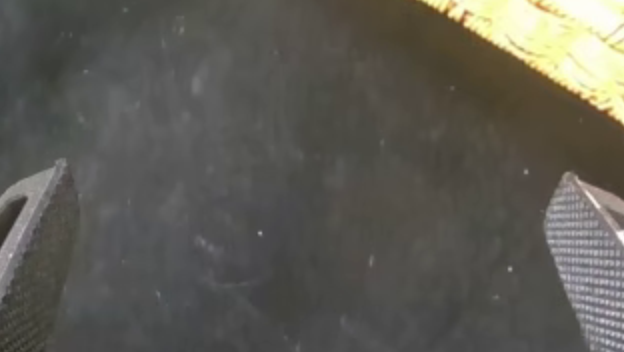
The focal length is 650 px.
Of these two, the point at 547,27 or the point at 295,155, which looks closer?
the point at 547,27

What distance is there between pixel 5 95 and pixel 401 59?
0.647ft

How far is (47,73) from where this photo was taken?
1.052ft

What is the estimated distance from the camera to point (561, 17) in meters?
0.22

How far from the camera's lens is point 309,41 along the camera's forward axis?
0.984ft

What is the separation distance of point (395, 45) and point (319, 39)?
0.112 feet

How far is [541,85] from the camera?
278mm

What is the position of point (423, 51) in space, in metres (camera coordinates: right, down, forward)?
(0.047, -0.053, 0.290)

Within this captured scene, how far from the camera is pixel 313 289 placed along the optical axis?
28.0 cm

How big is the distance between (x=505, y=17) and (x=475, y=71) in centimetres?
2.9

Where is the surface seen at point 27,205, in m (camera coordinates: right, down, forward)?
(-0.050, 0.005, 0.110)

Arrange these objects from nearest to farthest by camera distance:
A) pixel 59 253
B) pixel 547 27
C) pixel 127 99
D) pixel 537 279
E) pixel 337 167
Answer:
pixel 59 253
pixel 547 27
pixel 537 279
pixel 337 167
pixel 127 99

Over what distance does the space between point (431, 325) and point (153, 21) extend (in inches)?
7.53

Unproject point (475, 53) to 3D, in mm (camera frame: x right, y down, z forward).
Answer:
(68, -52, 285)

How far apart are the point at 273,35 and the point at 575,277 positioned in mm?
211

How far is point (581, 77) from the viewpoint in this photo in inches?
10.23

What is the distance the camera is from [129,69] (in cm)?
31.3

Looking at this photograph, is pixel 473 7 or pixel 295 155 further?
pixel 295 155

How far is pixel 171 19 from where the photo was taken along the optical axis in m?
0.31

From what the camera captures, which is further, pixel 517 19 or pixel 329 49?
pixel 329 49

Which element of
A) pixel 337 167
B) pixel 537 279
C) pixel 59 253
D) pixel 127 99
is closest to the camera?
pixel 59 253

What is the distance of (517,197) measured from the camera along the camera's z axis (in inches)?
10.70

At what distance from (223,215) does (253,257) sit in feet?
0.08
